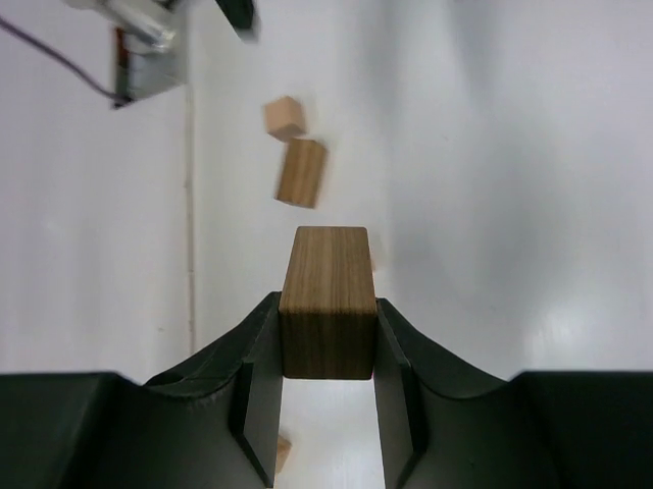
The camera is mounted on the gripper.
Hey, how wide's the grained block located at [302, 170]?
Around 0.037 m

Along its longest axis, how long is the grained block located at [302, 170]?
Around 0.061 m

